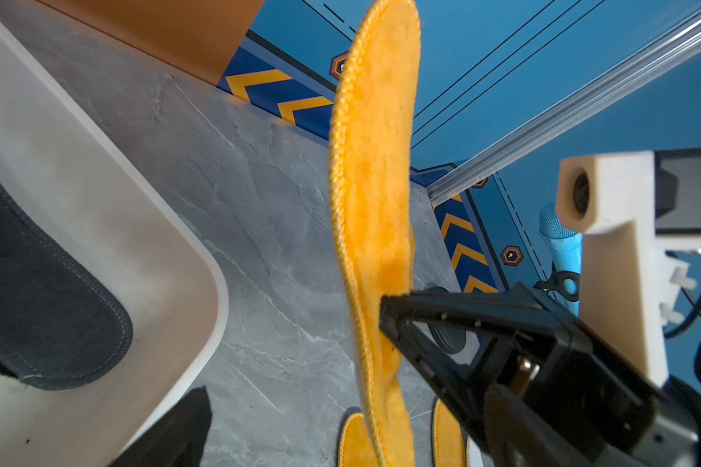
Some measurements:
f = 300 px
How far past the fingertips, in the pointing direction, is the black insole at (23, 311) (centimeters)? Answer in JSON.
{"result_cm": 7.4}
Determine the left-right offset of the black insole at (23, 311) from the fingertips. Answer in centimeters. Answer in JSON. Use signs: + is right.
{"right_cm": -18.9}
